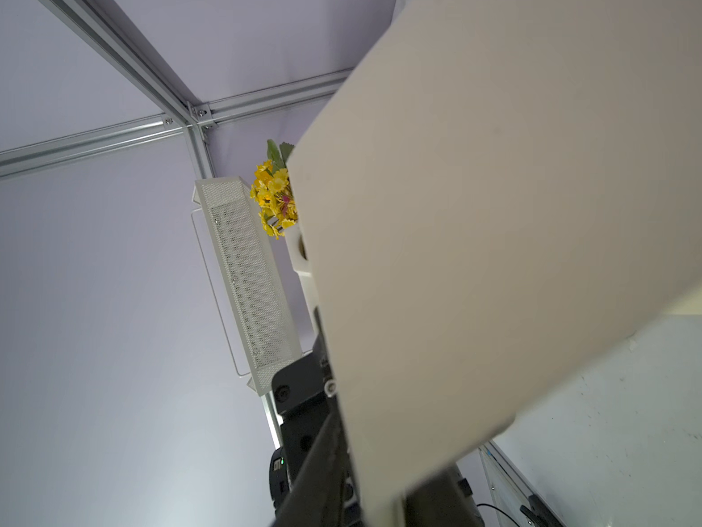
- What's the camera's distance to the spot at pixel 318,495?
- It's 6.8 centimetres away.
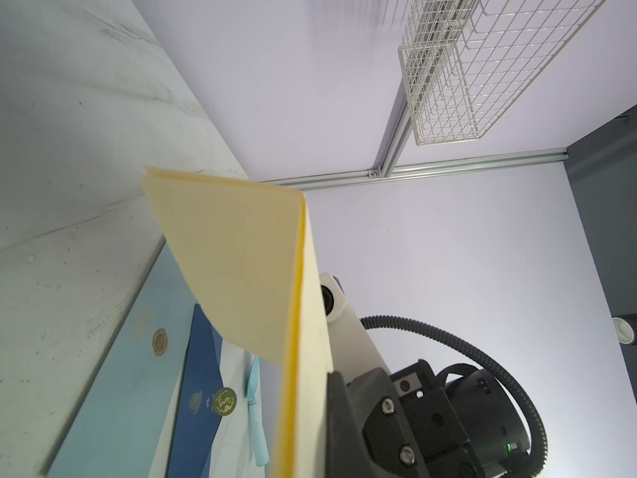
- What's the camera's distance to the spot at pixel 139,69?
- It's 30.3 centimetres away.
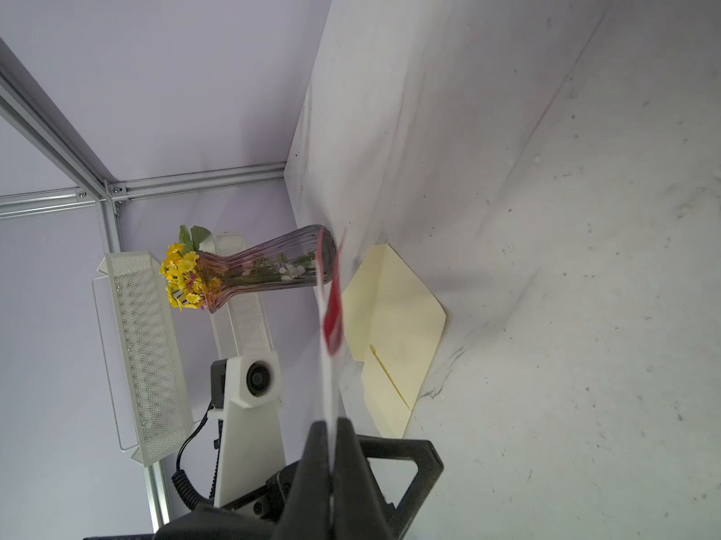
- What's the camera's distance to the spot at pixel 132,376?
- It's 52.3 centimetres away.
